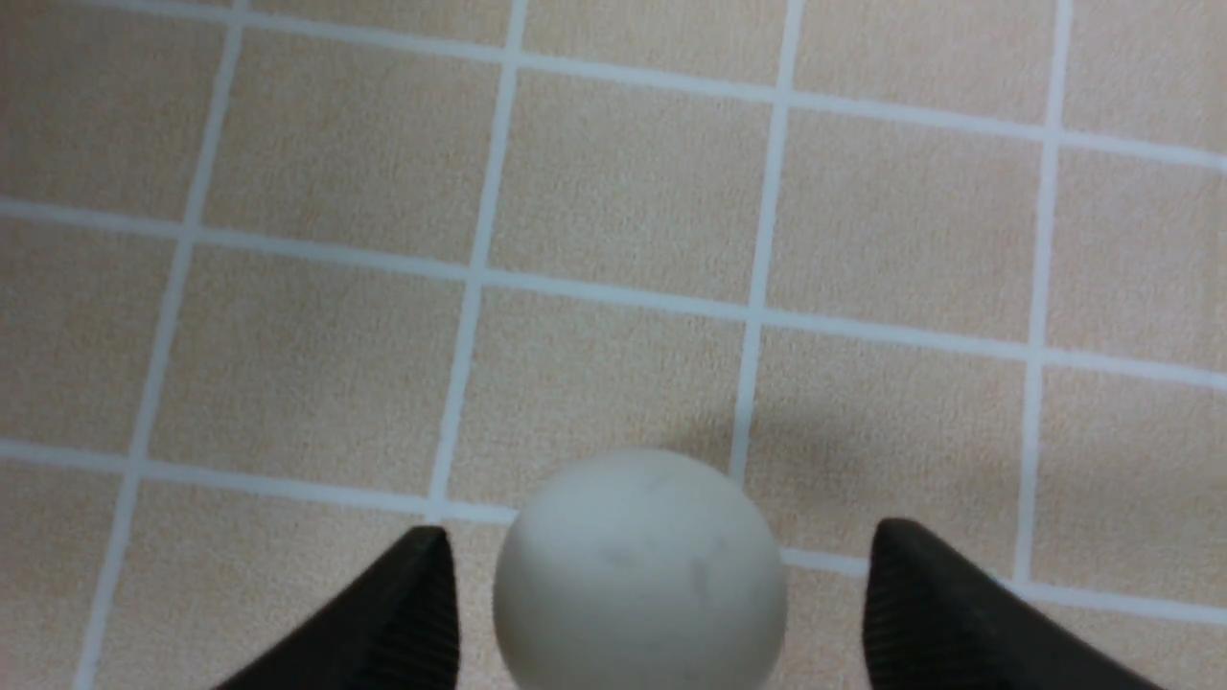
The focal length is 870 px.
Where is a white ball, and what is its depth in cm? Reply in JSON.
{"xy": [640, 590], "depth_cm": 10.2}
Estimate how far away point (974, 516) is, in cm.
14.5
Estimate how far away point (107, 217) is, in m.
0.147
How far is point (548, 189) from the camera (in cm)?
15.1
